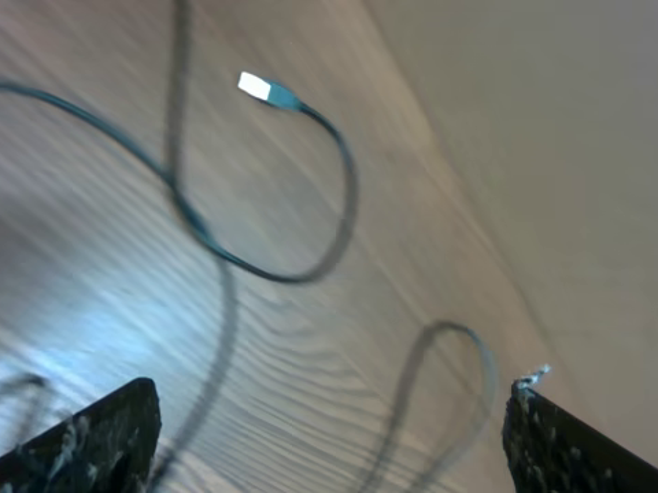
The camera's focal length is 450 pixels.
Input: For alignment with the plug, would you move the gripper left or right?
Output: left
Input: What is the up/down distance the TCP must travel in the tool frame to align with the plug? (in mm) Number only. Positive means up.
Output: 33
Input: In the approach direction, what's the distance between the fingertips and the plug? (in mm) Number only.
Output: 275
